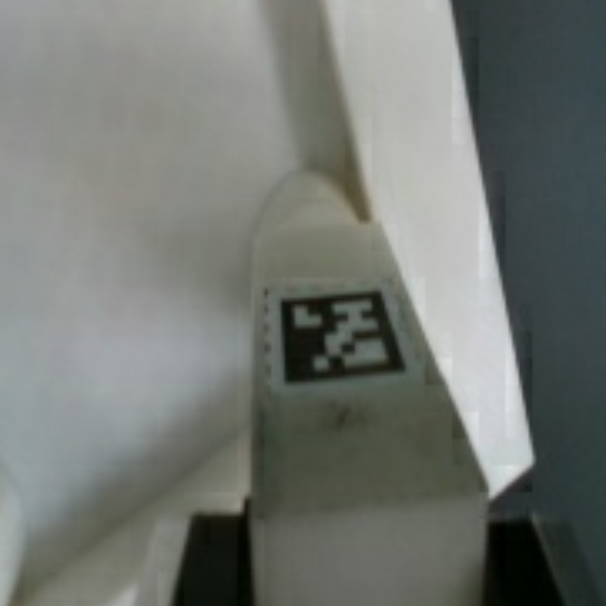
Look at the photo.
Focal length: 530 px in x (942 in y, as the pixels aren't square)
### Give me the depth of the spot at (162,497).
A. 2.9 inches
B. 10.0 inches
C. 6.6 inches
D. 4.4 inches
C

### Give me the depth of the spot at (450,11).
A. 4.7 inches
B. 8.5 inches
A

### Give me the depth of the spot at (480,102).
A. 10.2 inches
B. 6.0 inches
B

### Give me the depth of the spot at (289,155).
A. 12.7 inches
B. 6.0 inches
B

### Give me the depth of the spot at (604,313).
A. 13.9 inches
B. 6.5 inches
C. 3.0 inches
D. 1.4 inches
B

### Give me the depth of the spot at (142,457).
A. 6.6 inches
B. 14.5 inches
A

